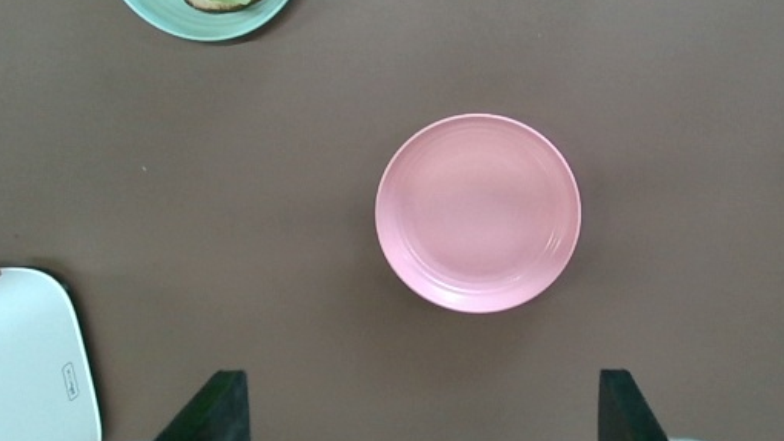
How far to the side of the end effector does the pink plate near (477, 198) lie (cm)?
right 2.4
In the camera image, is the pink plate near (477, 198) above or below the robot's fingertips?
above
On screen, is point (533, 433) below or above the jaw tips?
below
